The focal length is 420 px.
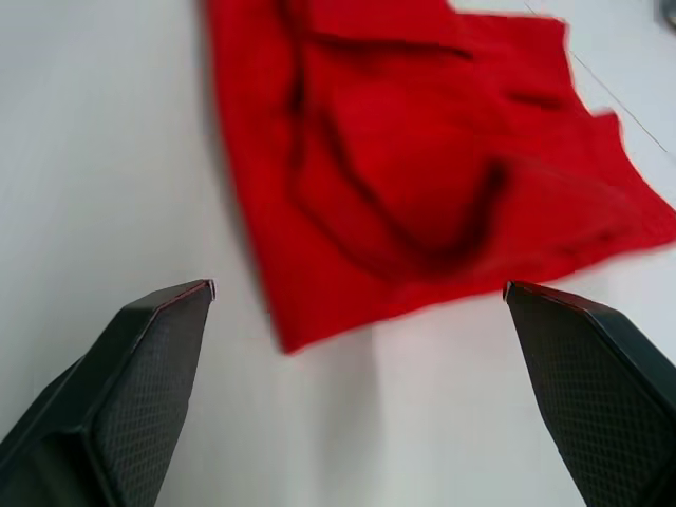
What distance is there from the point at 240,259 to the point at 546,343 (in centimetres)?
10.4

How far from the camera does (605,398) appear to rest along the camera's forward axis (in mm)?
64

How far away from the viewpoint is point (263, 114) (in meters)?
0.178

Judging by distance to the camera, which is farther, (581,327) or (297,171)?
(297,171)

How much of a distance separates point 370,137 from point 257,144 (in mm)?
47

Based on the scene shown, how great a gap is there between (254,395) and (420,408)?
0.183ft

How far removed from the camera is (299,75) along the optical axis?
18.9cm

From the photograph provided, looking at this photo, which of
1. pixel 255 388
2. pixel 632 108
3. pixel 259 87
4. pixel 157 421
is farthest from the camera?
pixel 632 108

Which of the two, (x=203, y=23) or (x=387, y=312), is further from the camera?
(x=203, y=23)

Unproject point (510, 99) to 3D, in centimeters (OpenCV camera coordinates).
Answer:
(8.9, -7.7, 21.1)

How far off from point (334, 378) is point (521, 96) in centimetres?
17.7

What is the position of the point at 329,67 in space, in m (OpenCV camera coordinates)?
(-0.004, -0.081, 0.183)

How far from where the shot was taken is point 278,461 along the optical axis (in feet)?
0.407

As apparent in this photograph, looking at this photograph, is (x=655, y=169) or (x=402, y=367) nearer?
(x=402, y=367)

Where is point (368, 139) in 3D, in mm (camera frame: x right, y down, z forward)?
(12, -44, 165)

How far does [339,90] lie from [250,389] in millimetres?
122

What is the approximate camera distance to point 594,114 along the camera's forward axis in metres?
0.240

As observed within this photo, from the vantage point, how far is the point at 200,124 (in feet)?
0.578

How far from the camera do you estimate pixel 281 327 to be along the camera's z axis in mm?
141

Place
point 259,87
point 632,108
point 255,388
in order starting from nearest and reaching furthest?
1. point 255,388
2. point 259,87
3. point 632,108

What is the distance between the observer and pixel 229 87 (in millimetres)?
181

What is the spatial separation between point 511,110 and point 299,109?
0.106 meters

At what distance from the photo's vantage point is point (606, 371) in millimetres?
64
